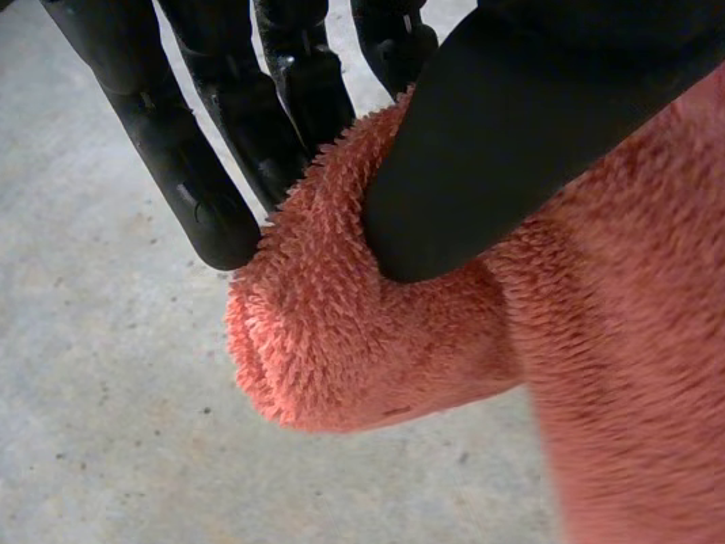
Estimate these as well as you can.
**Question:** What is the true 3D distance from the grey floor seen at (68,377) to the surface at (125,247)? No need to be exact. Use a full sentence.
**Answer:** From the grey floor seen at (68,377) to the surface at (125,247) it is 19 centimetres.

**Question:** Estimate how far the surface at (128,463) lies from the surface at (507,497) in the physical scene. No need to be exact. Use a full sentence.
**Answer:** The surface at (507,497) and the surface at (128,463) are 41 centimetres apart.

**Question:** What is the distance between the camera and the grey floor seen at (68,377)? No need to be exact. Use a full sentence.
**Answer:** The camera is separated from the grey floor seen at (68,377) by 67 centimetres.

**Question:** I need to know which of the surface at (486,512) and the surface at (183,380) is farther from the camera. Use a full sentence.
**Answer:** For the surface at (486,512) versus the surface at (183,380), the deeper object is the surface at (183,380).

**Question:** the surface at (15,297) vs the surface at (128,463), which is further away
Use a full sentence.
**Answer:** As for the surface at (15,297) and the surface at (128,463), the farther away is the surface at (15,297).

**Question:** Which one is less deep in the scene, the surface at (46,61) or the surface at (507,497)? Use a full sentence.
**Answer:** The surface at (46,61) and the surface at (507,497) differ in depth, and the closer of them is the surface at (507,497).

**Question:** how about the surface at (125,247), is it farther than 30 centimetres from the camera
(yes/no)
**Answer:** yes

